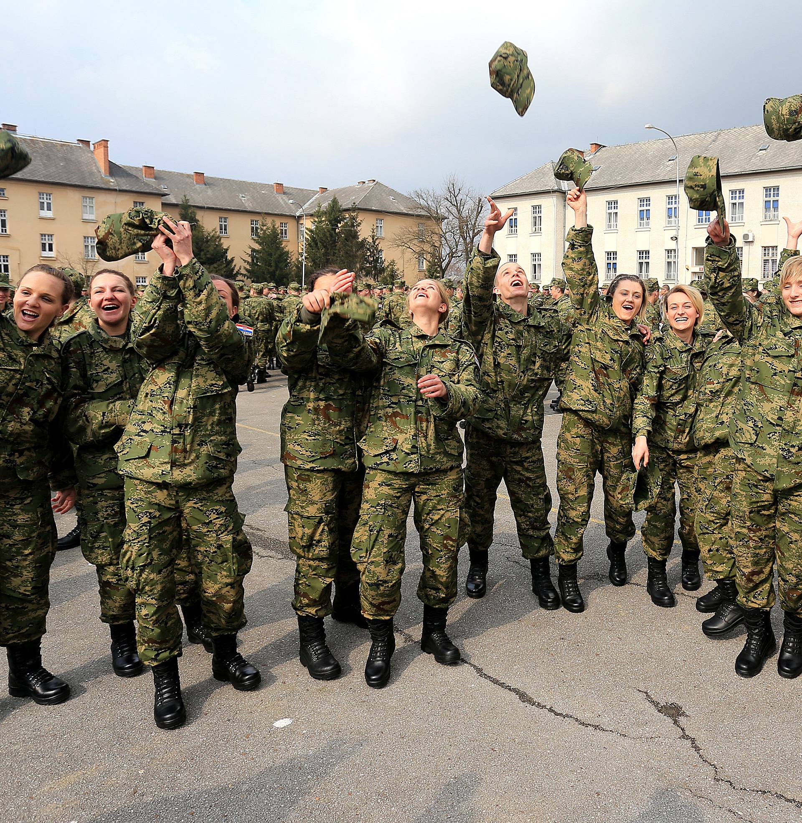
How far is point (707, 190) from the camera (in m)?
3.510
